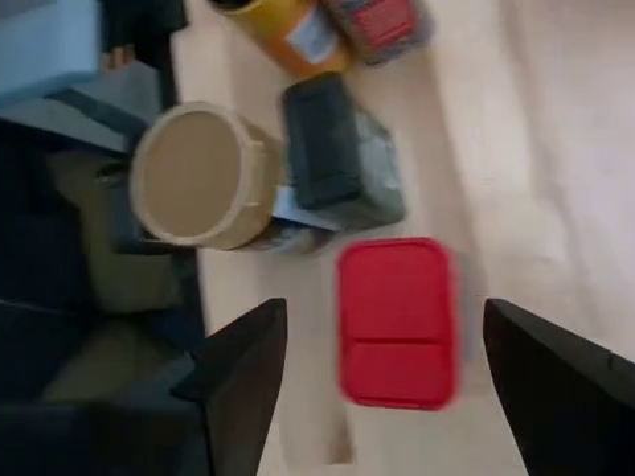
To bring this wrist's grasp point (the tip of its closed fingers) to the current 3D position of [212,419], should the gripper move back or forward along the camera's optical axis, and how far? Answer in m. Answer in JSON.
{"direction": "back", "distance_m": 0.049}

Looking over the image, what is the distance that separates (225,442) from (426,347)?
0.350 feet

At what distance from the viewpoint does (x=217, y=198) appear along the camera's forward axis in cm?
16.6

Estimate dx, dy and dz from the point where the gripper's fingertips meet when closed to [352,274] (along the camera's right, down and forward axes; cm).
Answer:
(-0.4, -0.5, 6.3)

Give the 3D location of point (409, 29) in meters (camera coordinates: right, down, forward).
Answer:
(0.051, -0.114, 0.231)

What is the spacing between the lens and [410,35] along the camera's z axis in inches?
9.29

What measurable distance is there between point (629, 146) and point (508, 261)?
81mm

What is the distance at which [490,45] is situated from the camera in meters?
0.233

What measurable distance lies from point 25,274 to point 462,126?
50.7 cm

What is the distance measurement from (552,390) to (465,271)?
16.2 cm

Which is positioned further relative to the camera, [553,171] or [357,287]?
[553,171]

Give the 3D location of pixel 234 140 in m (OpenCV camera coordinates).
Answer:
(-0.031, -0.037, 0.165)

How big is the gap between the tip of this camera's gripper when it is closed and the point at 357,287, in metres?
0.061

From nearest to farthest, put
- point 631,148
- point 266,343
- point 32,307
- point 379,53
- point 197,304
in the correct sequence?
point 266,343 → point 631,148 → point 379,53 → point 197,304 → point 32,307

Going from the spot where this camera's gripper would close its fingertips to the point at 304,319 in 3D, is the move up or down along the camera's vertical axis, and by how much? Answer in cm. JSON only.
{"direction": "down", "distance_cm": 3.2}

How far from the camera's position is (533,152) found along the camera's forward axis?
21.9cm

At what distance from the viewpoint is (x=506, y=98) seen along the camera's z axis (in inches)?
8.94

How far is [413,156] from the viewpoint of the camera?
0.247 m

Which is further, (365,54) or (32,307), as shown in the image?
(32,307)

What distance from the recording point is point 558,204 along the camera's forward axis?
0.212 meters

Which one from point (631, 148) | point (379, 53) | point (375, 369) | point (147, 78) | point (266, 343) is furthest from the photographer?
point (147, 78)

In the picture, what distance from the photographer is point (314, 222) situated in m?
0.213

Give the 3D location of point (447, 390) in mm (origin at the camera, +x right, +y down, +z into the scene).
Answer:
(48, 56, 153)

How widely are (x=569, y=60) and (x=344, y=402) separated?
0.744 feet

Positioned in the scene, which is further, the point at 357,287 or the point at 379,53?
the point at 379,53

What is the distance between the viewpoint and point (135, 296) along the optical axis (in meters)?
0.595
